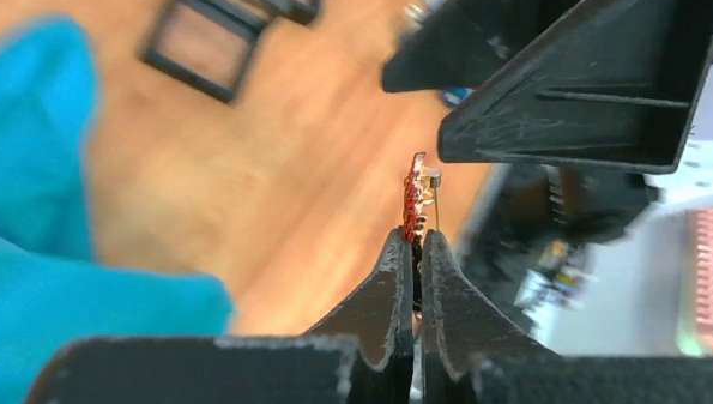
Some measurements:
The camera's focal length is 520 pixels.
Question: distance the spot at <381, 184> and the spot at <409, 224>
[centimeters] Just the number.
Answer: 30.9

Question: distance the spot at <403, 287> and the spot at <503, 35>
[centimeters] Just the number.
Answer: 16.7

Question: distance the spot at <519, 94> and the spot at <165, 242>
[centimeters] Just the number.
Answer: 25.8

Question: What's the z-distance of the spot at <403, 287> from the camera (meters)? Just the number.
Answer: 0.102

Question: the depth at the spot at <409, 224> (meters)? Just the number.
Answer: 0.137

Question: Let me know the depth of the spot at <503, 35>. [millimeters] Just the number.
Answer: 228

